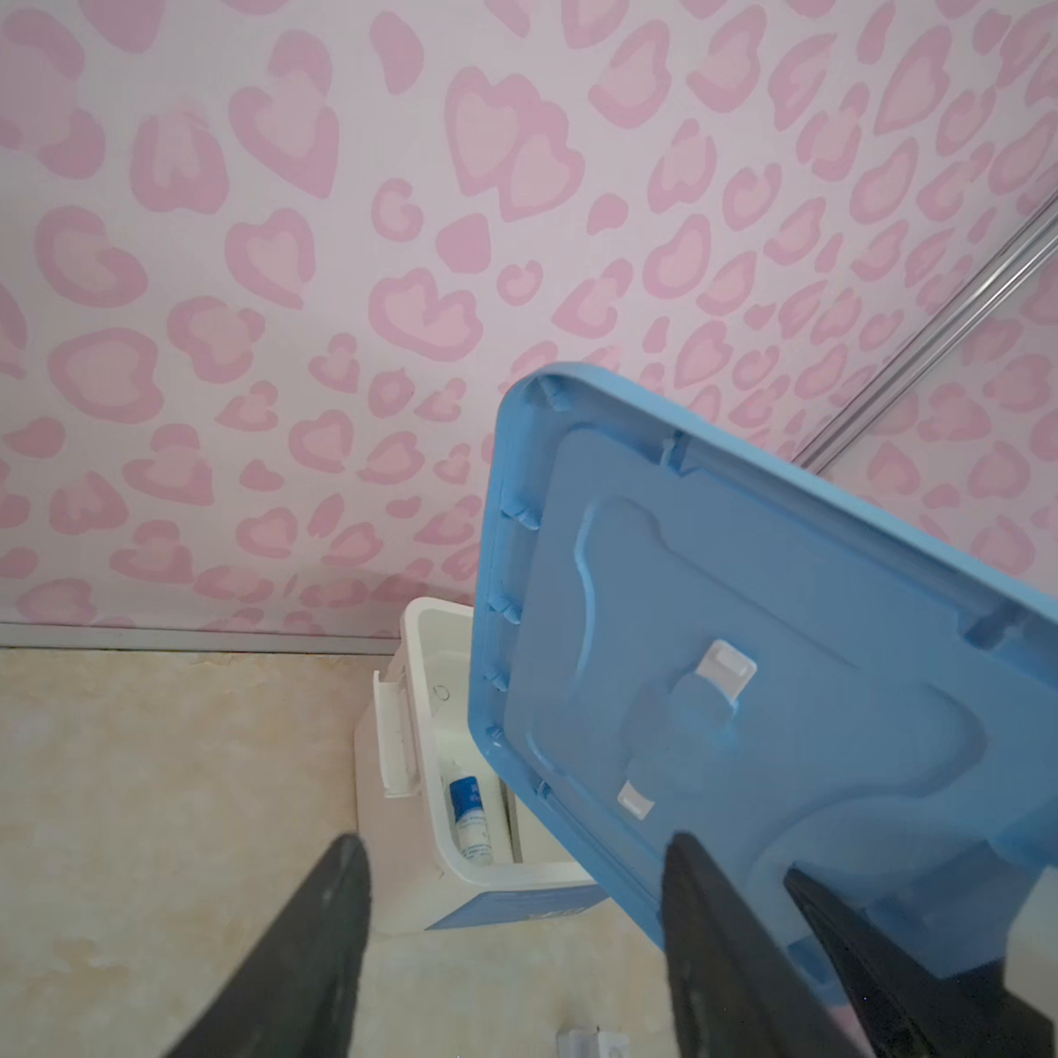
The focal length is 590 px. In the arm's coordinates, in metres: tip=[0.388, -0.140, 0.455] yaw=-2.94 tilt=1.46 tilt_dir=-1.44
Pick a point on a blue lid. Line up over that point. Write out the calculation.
Blue lid: at (758, 670)
Going straight down, the gripper lands: below the image
Error right in the image ≈ 0.129 m
Error up in the image ≈ 0.116 m
Image right, in the arm's axes = (cos(yaw), sin(yaw)) = (cos(-2.94), sin(-2.94)) = (-0.980, -0.200)
Image up, in the arm's axes = (-sin(yaw), cos(yaw)) = (0.200, -0.980)
Move = error right × image right + error up × image up = 0.129 × (-0.980, -0.200) + 0.116 × (0.200, -0.980) = (-0.103, -0.139) m
Target = tip + move = (0.388, -0.140) + (-0.103, -0.139) = (0.285, -0.279) m
Length of the move = √((-0.103)² + (-0.139)²) = 0.173 m
Lined up already (within 0.02 m)? 0.173 ≥ 0.02, so no
